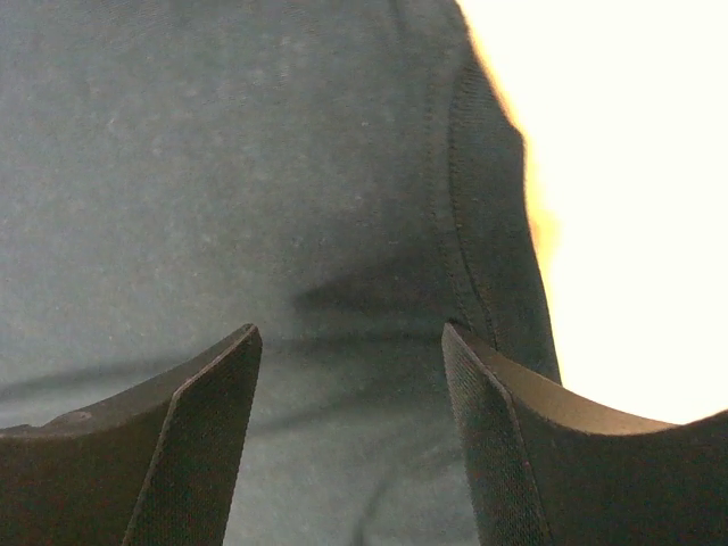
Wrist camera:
**Looking at this photo, what's the depth of the point at column 97, row 142? Report lengths in centimeters.**
Approx. 15.7cm

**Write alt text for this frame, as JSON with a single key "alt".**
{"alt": "Robot gripper fingers over dark fabric beside a bright overexposed area"}

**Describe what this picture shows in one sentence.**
A close-up of dark grey fabric with a stitched seam, with two dark gripper fingers at the bottom and a bright, washed-out area on the right.

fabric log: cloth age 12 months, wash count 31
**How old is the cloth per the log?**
12 months

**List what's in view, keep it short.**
dark fabric, two gripper fingers, bright blown-out area

